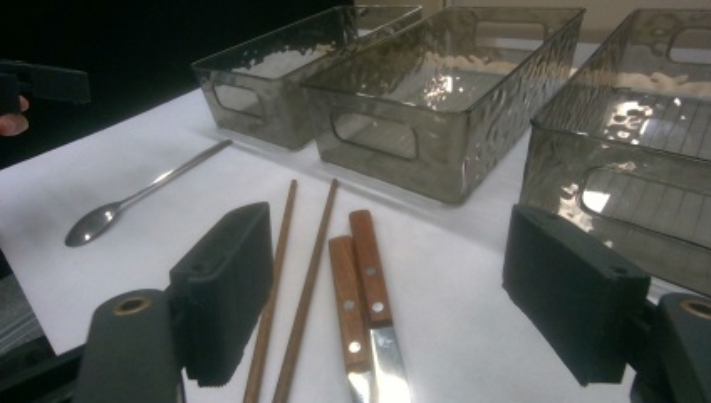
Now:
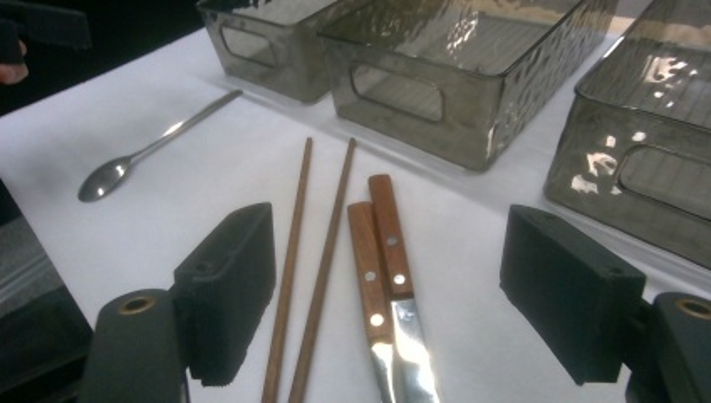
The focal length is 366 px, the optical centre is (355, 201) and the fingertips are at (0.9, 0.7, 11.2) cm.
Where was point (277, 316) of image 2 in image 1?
[256, 348]
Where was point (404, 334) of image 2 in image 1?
[383, 361]
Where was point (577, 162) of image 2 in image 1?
[542, 188]
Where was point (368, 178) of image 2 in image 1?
[348, 214]
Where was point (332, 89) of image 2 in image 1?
[316, 136]
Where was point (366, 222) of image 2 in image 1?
[346, 254]
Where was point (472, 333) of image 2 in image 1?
[451, 357]
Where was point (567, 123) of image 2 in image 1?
[529, 153]
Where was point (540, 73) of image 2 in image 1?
[506, 112]
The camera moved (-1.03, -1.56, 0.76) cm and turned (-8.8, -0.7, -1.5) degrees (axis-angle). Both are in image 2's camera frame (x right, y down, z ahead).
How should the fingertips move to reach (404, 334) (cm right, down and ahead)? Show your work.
In image 1: (383, 361)
Lens distortion: small
With the camera's turn undone = (383, 361) rotated by (8.8, 0.7, 1.5) degrees = (383, 299)
Shift in y = 299 - 334 = -35 px
Pixels from centre = 299 - 201 = 98 px
Depth = (focal length * move down - pixels from centre * move ahead) / shift = (366 * (-1.56) - 98 * 0.76) / (-35) = (-570.96 - 74.48) / (-35) = -645.44 / (-35) = 18.4 cm
Right of the camera = (x - centre x) * depth / focal length = (404 - 355) * 18.4 / 366 = 2.5 cm
Down from the camera = (y - centre y) * depth / focal length = (334 - 201) * 18.4 / 366 = 6.7 cm
From the fingertips = (right, down, depth) - fingertips = (2.5, 6.7, 18.4) - (0.9, 0.7, 11.2) = (1.6, 6.0, 7.2) cm
Between the fingers? no
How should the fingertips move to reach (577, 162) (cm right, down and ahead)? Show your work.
In image 1: (542, 188)
Lens distortion: small
With the camera's turn undone = (542, 188) rotated by (8.8, 0.7, 1.5) degrees = (552, 136)
Shift in y = 136 - 162 = -26 px
Pixels from centre = 136 - 201 = -65 px
Depth = (focal length * move down - pixels from centre * move ahead) / shift = (366 * (-1.56) - (-65) * 0.76) / (-26) = (-570.96 - (-49.4)) / (-26) = -521.56 / (-26) = 20.1 cm
Right of the camera = (x - centre x) * depth / focal length = (577 - 355) * 20.1 / 366 = 12.2 cm
Down from the camera = (y - centre y) * depth / focal length = (162 - 201) * 20.1 / 366 = -2.1 cm
From the fingertips = (right, down, depth) - fingertips = (12.2, -2.1, 20.1) - (0.9, 0.7, 11.2) = (11.3, -2.8, 8.9) cm
Between the fingers? no
